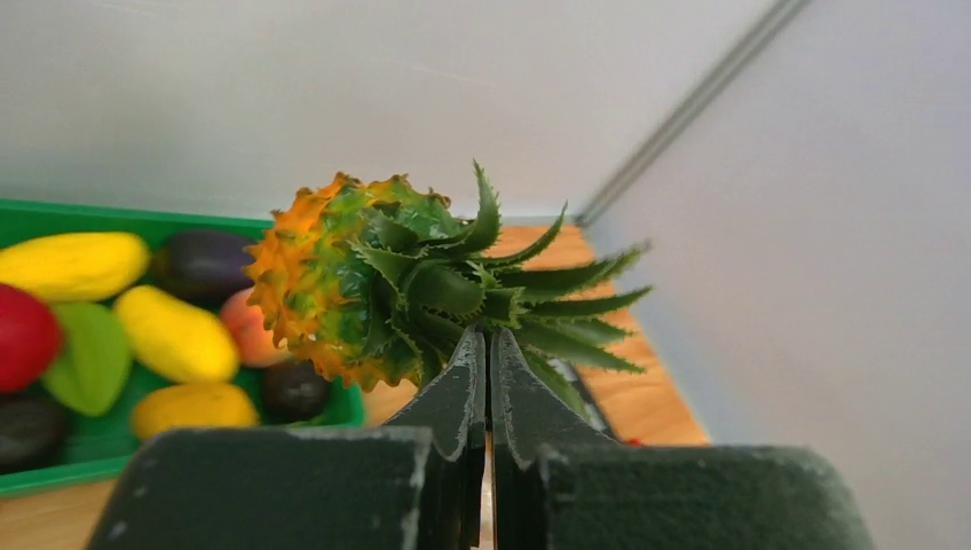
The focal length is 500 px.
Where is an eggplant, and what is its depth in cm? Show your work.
Position in the image: (200, 260)
Opposite edges: (198, 301), (206, 228)
Apparent size = sqrt((206 - 198)^2 + (301 - 228)^2) = 73 px
Physical size: about 7.0 cm
Distance = focal length * physical size / apparent size = 500 * 7.0 / 73 = 47.9 cm
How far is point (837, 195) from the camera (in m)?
0.683
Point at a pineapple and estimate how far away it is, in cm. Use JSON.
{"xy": [376, 275], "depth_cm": 17.3}
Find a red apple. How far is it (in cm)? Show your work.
Position in the image: (261, 346)
Opposite edges: (234, 294), (270, 365)
Apparent size = sqrt((270 - 234)^2 + (365 - 294)^2) = 80 px
Physical size: about 7.6 cm
Distance = focal length * physical size / apparent size = 500 * 7.6 / 80 = 47.5 cm
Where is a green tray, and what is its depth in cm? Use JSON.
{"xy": [102, 444], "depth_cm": 38.9}
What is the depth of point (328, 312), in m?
0.172
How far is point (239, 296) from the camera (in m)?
0.471
